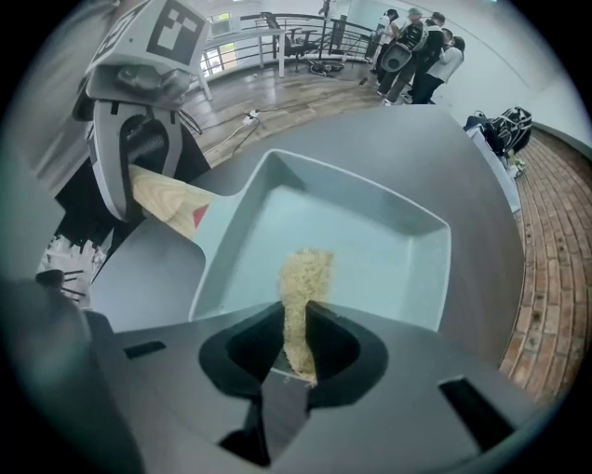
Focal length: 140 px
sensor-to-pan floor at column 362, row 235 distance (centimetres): 13.7
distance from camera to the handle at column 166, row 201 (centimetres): 9.2
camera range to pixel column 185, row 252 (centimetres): 13.0
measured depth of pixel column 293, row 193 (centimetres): 14.5
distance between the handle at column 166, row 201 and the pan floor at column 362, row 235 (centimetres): 18.6
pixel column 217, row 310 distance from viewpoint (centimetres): 11.1
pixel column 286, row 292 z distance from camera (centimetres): 10.7
